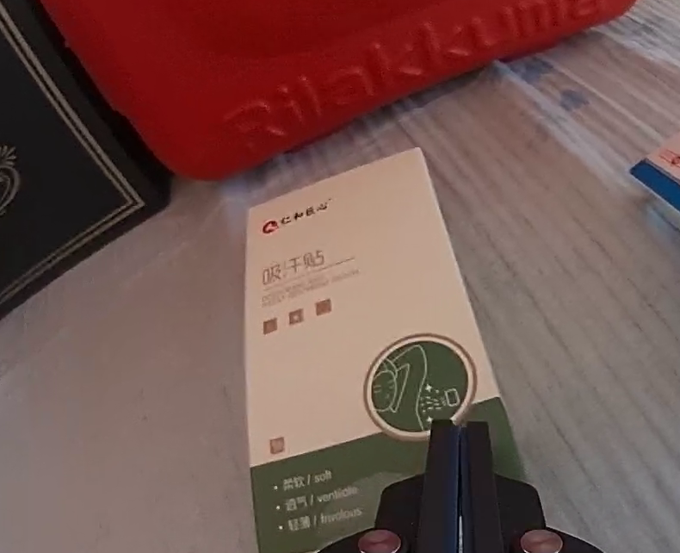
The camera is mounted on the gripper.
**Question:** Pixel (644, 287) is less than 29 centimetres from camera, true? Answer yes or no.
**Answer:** yes

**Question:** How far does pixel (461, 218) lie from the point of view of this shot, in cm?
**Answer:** ~22 centimetres

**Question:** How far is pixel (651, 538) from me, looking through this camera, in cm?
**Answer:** ~12 centimetres

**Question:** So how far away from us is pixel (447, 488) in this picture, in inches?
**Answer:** ~4 inches

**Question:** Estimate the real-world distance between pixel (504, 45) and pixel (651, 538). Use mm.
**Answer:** ~230 millimetres

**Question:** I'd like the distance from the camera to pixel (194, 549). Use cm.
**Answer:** ~17 centimetres

